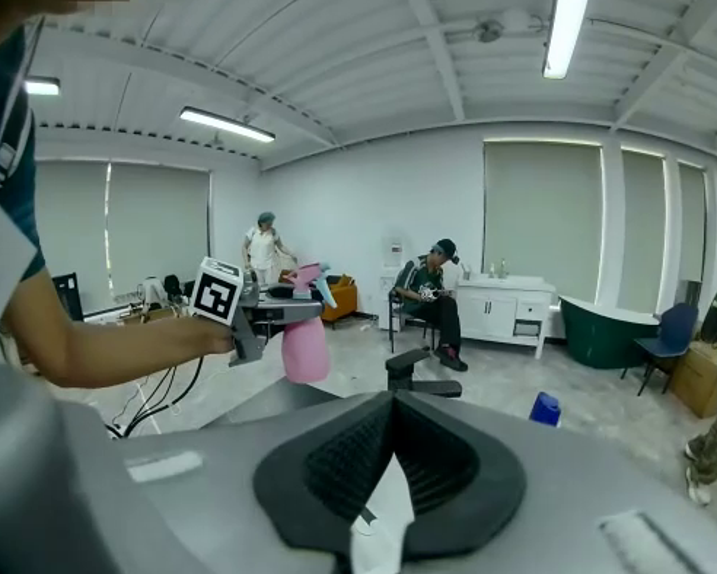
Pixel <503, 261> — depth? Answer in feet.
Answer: 7.4
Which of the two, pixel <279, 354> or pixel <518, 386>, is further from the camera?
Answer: pixel <279, 354>
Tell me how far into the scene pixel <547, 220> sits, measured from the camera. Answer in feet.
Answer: 6.8
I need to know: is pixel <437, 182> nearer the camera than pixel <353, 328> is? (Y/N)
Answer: Y
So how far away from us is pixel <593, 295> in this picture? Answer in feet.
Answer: 6.2
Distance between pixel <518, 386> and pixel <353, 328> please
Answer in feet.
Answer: 7.3
